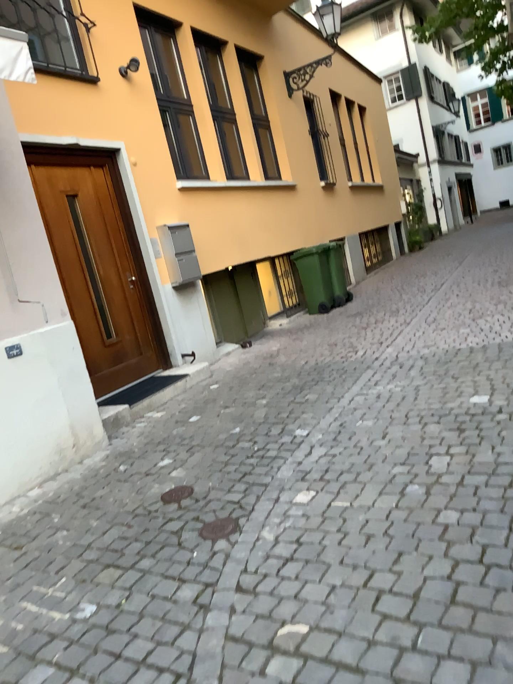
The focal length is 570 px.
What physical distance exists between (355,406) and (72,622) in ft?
8.06

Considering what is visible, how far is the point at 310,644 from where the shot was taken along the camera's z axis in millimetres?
1855

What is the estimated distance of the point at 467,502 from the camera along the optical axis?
243 centimetres

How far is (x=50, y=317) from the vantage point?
398cm

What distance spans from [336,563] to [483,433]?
128 cm

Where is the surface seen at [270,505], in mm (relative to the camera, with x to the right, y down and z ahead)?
(75, 871, 2895)

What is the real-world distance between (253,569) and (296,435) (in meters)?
1.52

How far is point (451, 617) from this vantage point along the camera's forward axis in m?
1.81

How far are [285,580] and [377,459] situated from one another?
1.07 meters

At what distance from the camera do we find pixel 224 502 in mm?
3033

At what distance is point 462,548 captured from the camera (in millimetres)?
2139

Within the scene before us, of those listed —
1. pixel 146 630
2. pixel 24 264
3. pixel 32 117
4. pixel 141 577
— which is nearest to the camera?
pixel 146 630

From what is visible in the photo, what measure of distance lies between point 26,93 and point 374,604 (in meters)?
4.86

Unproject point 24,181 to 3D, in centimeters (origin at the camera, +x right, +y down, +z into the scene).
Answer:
(-162, -107, 396)

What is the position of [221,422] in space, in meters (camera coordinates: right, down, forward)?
(-0.26, 0.68, 4.40)

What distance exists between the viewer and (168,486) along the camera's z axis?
3363mm

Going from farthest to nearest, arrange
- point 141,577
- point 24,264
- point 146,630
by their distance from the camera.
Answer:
point 24,264, point 141,577, point 146,630

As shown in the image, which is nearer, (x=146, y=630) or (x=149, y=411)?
(x=146, y=630)

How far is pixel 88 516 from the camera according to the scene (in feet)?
10.3

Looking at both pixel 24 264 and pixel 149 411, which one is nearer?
pixel 24 264

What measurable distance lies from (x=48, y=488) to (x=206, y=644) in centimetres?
201

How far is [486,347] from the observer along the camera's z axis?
4641 millimetres

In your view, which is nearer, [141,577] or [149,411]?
[141,577]
